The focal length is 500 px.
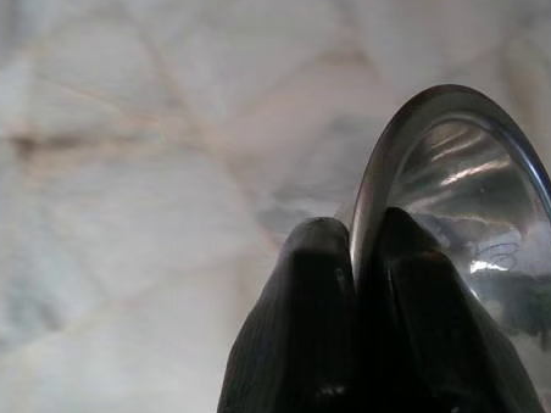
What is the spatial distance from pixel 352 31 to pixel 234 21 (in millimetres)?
186

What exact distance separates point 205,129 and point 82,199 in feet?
0.70

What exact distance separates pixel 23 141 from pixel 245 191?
35.6cm

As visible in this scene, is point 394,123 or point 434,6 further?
point 434,6

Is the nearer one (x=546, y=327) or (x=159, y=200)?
(x=546, y=327)

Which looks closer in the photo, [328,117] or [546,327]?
[546,327]

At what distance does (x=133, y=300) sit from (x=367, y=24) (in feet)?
1.81

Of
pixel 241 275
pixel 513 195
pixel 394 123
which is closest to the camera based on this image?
pixel 394 123

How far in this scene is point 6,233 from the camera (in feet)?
2.58

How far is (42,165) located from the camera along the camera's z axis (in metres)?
0.79

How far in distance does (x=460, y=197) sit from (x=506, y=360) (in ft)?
0.31

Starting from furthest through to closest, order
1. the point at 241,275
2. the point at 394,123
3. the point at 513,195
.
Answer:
the point at 241,275 > the point at 513,195 > the point at 394,123

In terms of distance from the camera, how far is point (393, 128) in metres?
0.10

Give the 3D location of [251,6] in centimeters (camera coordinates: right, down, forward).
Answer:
(-3.7, -31.4, 78.2)

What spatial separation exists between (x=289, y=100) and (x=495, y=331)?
0.72m

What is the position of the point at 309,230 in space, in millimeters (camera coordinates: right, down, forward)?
(5, 4, 81)

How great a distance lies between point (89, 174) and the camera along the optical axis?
0.78 metres

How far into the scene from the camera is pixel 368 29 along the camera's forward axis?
76.6 centimetres

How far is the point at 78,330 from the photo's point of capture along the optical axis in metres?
0.75

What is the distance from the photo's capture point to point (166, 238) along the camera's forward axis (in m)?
0.75

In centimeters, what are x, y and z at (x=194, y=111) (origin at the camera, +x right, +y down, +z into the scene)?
(-12.3, -14.4, 76.9)

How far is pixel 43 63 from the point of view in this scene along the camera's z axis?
0.80 metres

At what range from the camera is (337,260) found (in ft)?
0.23
